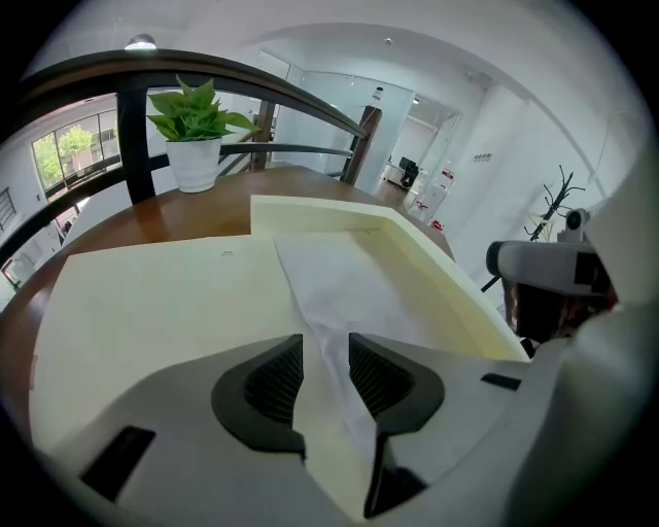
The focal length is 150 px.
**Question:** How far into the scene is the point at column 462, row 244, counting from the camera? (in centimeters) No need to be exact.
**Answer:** 127 centimeters

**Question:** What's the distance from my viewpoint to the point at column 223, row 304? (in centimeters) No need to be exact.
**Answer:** 12 centimeters

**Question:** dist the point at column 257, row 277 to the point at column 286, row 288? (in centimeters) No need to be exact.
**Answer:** 3 centimeters

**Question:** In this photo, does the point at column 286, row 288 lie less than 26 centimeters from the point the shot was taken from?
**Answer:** yes

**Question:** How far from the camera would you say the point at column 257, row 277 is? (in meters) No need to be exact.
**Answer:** 0.15 meters

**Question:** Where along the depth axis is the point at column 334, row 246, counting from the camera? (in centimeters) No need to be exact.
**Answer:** 21 centimeters

